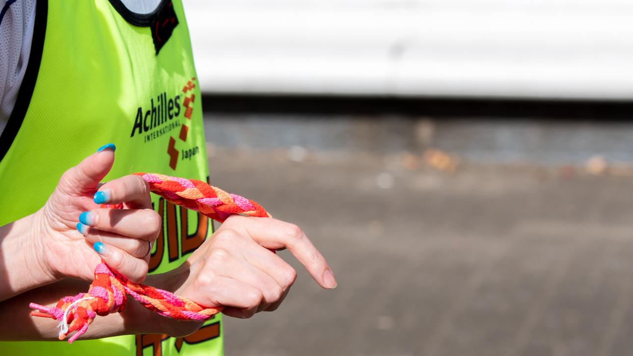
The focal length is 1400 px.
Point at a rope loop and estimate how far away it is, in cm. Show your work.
Location: (144, 294)
Edges: (59, 338), (235, 194)
Span in pixels = sqrt((235 - 59)**2 + (338 - 194)**2) = 227 px
Real span ~ 15.5 cm
Depth = focal length * real span / span in pixels = 1400 * 15.5 / 227 = 95.6 cm
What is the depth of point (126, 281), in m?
0.94
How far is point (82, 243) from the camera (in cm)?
96.5
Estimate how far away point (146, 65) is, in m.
1.13
